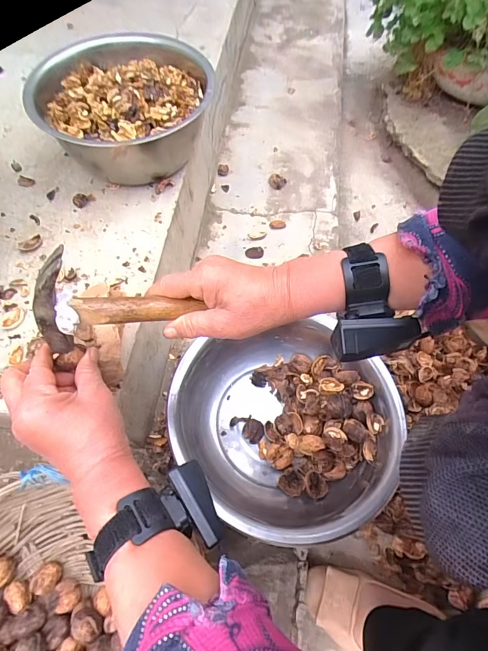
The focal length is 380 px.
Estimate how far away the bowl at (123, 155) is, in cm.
56.0
